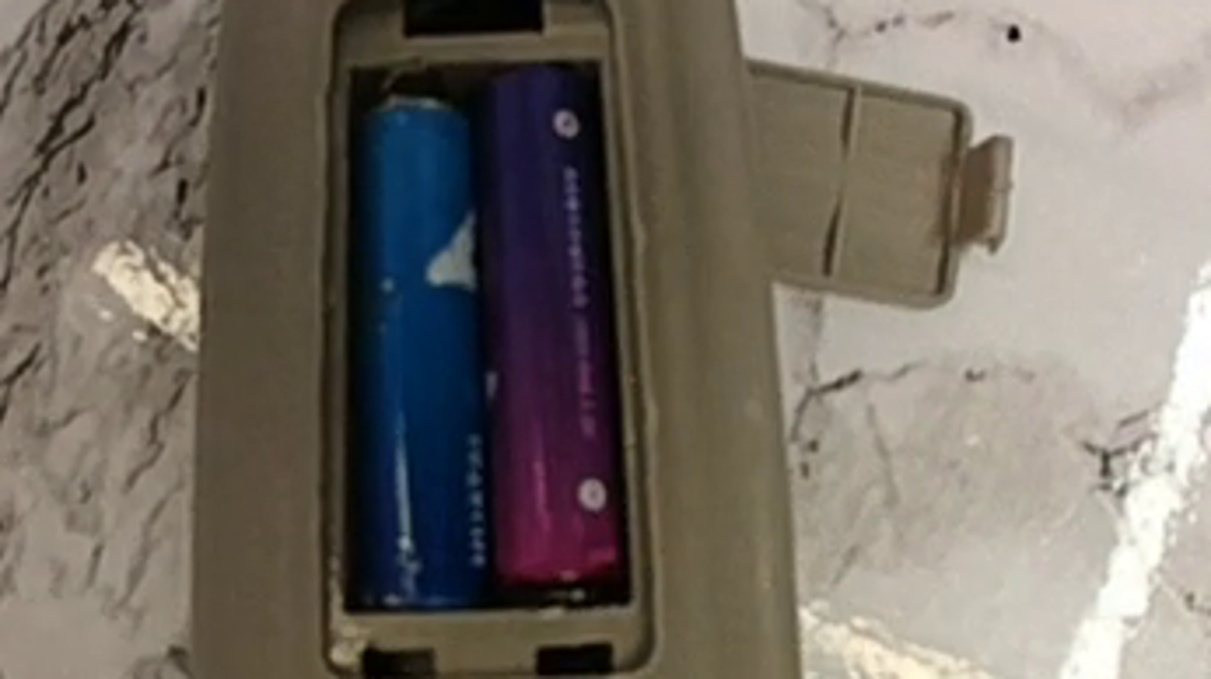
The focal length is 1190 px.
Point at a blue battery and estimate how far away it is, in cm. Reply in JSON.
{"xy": [418, 351], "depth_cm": 9.2}
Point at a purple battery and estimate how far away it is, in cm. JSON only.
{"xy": [544, 204], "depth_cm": 9.5}
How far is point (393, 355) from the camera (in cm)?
9.2
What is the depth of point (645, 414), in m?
0.09
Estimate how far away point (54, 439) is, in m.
0.13
